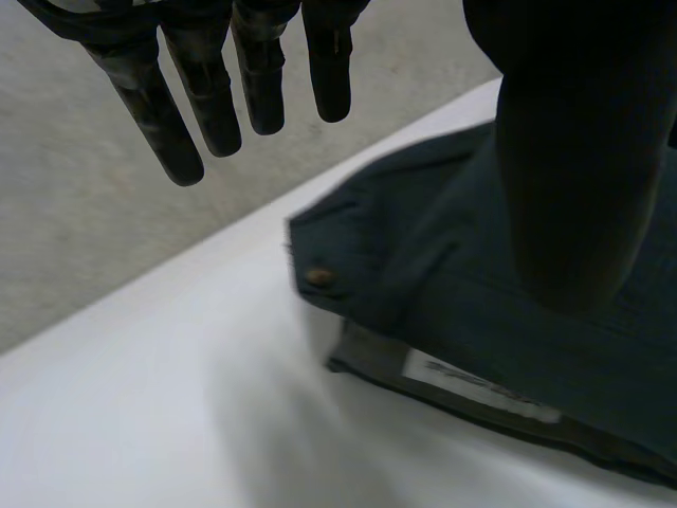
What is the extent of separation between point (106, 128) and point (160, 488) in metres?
0.502

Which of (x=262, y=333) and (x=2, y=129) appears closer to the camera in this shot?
(x=262, y=333)

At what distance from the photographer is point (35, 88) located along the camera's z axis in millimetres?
521

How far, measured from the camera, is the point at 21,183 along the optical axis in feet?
1.748

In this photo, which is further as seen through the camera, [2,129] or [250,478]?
[2,129]

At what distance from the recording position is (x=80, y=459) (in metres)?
0.287

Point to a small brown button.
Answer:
(318, 277)

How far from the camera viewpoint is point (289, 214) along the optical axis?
23.56 inches

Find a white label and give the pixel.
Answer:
[476, 386]

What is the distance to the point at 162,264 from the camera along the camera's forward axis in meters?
0.637

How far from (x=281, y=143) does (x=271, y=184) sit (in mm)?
71

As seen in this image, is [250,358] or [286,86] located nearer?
[250,358]

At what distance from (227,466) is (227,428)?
0.028 metres

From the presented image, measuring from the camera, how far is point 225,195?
667 mm

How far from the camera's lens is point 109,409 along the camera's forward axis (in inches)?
12.93

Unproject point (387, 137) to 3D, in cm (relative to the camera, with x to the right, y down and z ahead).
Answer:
(9.2, -23.1, 79.6)

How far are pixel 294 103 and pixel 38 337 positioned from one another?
1.694 feet

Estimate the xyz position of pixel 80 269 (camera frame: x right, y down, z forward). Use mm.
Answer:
(-367, 17, 585)

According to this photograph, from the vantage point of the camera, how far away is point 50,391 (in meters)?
0.400
